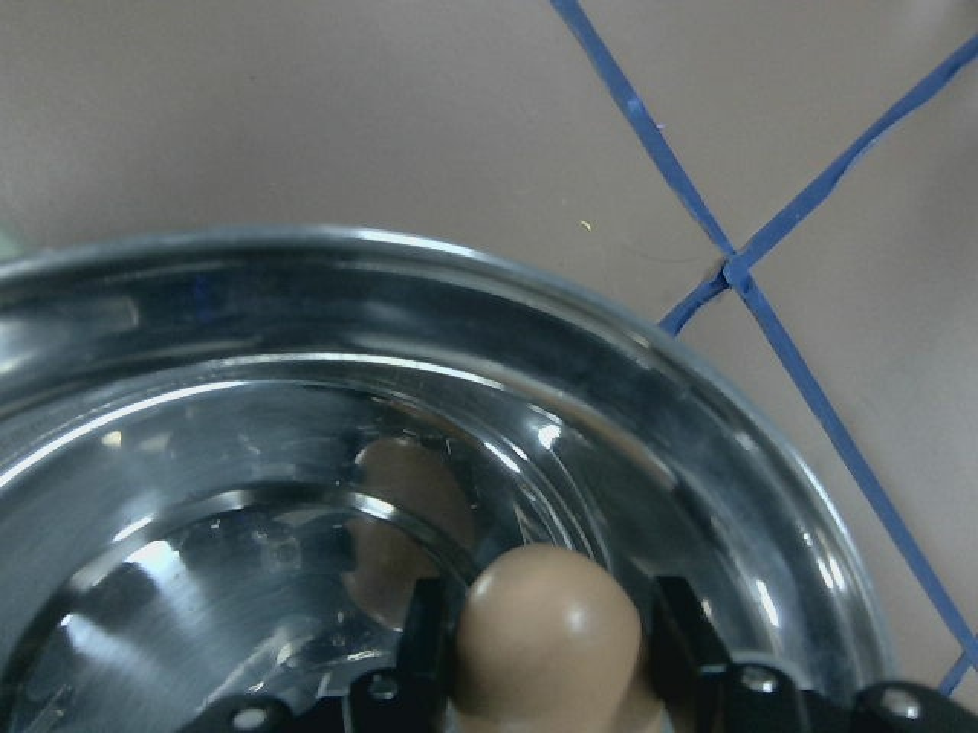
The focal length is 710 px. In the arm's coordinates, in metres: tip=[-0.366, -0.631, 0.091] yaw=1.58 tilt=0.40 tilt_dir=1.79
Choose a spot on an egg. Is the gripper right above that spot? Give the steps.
Egg: pixel (547, 634)
Spot straight below the gripper: (547, 622)
Gap right in the picture: about -0.011 m
Gap up in the picture: about 0.007 m
Picture right, in the arm's axes = (cos(yaw), sin(yaw)) = (cos(1.58), sin(1.58)) = (-0.009, 1.000)
Picture up, in the arm's axes = (-sin(yaw), cos(yaw)) = (-1.000, -0.009)
Move = gap right * picture right + gap up * picture up = -0.011 * (-0.009, 1.000) + 0.007 * (-1.000, -0.009) = (-0.007, -0.011) m
New position = tip + move = (-0.366, -0.631) + (-0.007, -0.011) = (-0.373, -0.642) m
Distance to move = sqrt((-0.007)^2 + (-0.011)^2) = 0.013 m
Lined up (within 0.02 m)? 0.013 < 0.02, so yes
